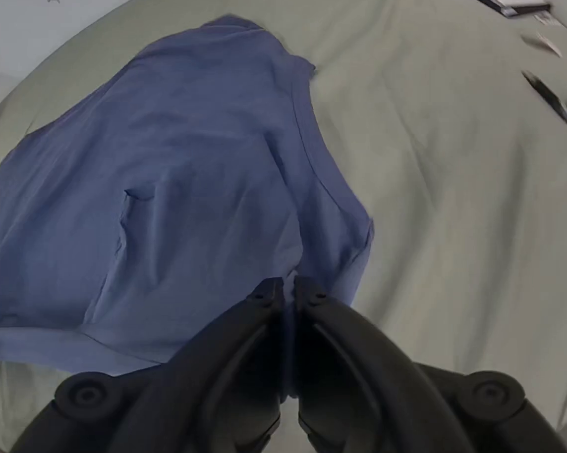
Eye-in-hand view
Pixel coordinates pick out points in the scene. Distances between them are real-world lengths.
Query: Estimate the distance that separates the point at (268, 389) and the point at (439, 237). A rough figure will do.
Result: 16 centimetres
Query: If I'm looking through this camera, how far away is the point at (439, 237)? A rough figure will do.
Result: 19 centimetres
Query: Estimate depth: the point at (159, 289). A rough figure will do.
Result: 22 centimetres
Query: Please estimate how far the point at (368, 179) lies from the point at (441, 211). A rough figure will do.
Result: 6 centimetres
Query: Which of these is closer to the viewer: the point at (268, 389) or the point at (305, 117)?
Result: the point at (268, 389)
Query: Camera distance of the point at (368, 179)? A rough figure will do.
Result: 22 centimetres
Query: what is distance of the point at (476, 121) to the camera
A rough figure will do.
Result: 21 centimetres
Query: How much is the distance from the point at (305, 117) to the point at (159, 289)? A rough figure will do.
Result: 20 centimetres
